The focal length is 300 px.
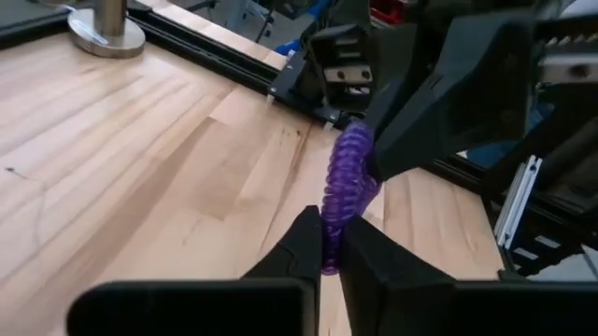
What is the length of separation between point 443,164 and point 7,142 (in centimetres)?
59.0

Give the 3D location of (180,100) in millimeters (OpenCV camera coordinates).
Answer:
(-172, -101, 429)

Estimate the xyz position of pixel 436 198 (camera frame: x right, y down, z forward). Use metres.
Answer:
(0.218, 0.044, 0.487)

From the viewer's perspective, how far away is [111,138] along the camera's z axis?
1.110 feet

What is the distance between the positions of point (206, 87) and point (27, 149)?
0.24 metres

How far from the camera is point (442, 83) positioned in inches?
4.78

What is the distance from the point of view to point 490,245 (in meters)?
0.45

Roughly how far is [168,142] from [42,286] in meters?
0.19

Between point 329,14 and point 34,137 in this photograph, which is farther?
point 329,14

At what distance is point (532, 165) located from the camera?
18.73 inches

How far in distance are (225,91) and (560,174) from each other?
0.60 metres

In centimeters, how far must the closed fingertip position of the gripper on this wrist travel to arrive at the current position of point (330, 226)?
1.5

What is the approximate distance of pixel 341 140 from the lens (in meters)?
0.11

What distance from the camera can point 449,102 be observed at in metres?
0.12

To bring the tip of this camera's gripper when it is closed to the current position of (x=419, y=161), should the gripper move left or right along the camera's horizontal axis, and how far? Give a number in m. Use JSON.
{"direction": "right", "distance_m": 0.038}

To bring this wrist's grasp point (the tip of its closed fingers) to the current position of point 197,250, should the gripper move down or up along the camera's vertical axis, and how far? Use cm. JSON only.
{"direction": "down", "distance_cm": 5.6}

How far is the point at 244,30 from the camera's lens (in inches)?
103.89

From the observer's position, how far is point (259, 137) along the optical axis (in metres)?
0.43

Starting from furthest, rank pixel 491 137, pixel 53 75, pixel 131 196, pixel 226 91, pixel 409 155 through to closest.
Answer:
pixel 226 91
pixel 53 75
pixel 131 196
pixel 491 137
pixel 409 155

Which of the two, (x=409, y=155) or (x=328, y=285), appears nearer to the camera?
(x=409, y=155)

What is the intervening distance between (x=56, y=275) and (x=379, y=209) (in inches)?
13.82

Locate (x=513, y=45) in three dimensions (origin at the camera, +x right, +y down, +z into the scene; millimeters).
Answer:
(82, -49, 116)

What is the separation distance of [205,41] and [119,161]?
31.7 cm

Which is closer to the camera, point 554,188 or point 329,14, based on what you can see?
point 329,14

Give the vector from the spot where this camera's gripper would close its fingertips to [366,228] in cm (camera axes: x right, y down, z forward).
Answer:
(0.8, -0.3, -2.4)

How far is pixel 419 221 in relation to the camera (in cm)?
43.0

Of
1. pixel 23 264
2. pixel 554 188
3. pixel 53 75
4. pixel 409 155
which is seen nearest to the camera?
pixel 409 155
